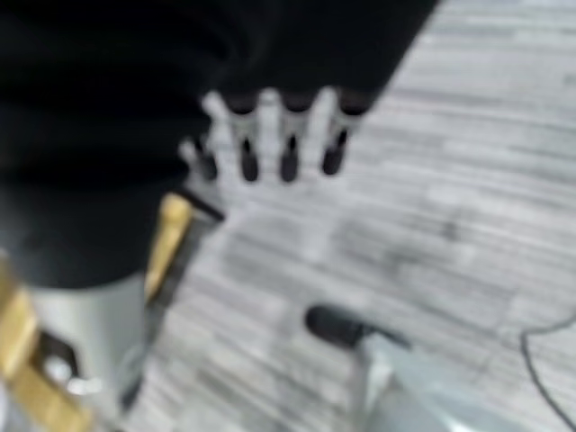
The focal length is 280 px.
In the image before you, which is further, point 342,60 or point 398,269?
point 398,269

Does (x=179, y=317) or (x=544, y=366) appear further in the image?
(x=179, y=317)

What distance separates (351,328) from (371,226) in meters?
0.22

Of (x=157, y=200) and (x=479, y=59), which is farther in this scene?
(x=479, y=59)

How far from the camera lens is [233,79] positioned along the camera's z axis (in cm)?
8.6

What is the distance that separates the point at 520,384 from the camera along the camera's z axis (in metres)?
0.46

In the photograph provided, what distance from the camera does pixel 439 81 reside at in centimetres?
66.6

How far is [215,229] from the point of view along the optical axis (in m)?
0.76

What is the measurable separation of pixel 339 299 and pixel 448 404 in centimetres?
40.9

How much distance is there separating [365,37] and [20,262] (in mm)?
119

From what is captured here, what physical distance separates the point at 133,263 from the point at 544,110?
0.80 meters

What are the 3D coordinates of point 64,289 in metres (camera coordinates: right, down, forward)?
(-0.072, 0.020, 0.097)

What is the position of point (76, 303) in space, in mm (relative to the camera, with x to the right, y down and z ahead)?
(-72, 27, 104)

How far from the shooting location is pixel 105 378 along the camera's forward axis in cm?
14.3

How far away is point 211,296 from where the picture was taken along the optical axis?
2.302 ft

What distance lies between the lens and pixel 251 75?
85mm

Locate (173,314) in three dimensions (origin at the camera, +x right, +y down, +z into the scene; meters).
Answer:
(-0.257, 0.214, 0.722)

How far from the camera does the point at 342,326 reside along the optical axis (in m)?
0.53

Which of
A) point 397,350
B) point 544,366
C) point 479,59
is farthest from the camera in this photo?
point 479,59

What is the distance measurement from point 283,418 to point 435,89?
2.602 feet

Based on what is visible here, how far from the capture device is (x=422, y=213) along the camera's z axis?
1.934 ft

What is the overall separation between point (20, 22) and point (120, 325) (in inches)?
4.33

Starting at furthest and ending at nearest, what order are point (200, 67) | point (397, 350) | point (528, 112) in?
point (528, 112) → point (397, 350) → point (200, 67)
